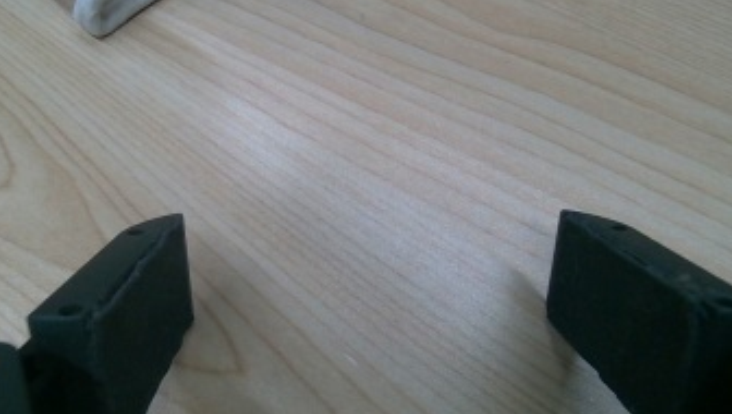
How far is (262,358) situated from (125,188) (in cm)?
5.5

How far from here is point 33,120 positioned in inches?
4.81

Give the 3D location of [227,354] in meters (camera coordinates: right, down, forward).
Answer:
(-0.030, 0.032, 0.100)

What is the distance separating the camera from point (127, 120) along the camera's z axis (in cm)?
12.4

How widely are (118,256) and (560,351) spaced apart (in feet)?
0.30

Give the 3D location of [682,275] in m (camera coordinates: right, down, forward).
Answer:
(0.044, 0.009, 0.069)

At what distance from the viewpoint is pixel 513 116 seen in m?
0.13

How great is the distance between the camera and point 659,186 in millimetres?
127

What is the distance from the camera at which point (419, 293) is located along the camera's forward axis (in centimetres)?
10.9

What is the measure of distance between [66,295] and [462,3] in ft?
0.47

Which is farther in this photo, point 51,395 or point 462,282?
point 462,282

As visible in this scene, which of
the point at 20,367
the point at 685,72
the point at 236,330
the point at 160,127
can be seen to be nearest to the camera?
the point at 20,367

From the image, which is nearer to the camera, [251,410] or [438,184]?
[251,410]

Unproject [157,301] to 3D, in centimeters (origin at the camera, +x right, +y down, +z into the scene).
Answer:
(-3.3, 1.5, 7.3)

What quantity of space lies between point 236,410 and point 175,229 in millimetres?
40

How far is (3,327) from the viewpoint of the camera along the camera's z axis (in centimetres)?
9.7

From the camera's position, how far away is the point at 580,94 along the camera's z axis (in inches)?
5.49

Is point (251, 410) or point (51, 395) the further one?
point (251, 410)

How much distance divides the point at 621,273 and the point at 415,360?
4.6cm

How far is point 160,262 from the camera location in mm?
75

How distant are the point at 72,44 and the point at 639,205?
165 millimetres

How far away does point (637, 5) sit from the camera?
0.16 meters

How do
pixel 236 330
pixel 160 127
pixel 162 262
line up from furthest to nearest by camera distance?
pixel 160 127, pixel 236 330, pixel 162 262
